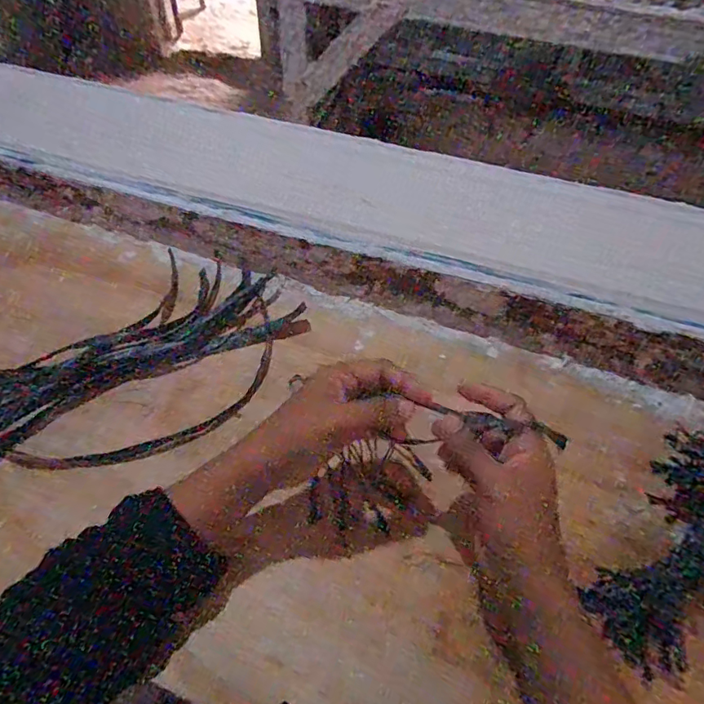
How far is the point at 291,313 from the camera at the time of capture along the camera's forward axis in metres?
0.503

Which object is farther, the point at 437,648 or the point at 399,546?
the point at 399,546

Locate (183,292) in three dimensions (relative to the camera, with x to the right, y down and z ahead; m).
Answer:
(-0.175, -0.062, 0.508)

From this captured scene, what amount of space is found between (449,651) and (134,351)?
353 mm

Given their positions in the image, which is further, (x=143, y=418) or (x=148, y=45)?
(x=148, y=45)

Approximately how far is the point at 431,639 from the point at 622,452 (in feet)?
0.748

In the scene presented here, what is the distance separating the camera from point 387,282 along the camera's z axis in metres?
0.526

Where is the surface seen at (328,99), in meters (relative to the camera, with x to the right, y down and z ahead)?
(-0.065, -0.676, 1.334)

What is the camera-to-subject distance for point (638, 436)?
45.3 cm

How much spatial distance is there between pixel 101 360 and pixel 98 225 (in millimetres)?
215

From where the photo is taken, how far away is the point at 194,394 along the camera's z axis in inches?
17.48

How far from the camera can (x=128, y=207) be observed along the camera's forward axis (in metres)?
0.565

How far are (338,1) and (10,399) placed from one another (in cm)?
118.9

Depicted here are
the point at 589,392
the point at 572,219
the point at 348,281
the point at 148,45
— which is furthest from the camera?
the point at 148,45

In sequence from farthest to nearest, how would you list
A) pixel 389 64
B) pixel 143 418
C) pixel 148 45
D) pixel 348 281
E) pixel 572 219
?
1. pixel 148 45
2. pixel 389 64
3. pixel 572 219
4. pixel 348 281
5. pixel 143 418

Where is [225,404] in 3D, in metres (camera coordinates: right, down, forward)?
(-0.114, 0.047, 0.443)

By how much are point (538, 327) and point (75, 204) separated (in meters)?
0.528

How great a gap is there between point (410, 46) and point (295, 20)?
0.292 m

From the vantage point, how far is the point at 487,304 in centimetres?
51.2

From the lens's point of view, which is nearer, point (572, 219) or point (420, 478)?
point (420, 478)

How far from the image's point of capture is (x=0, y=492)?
378mm

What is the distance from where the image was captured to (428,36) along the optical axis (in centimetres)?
116.8

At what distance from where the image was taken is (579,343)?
49.2cm
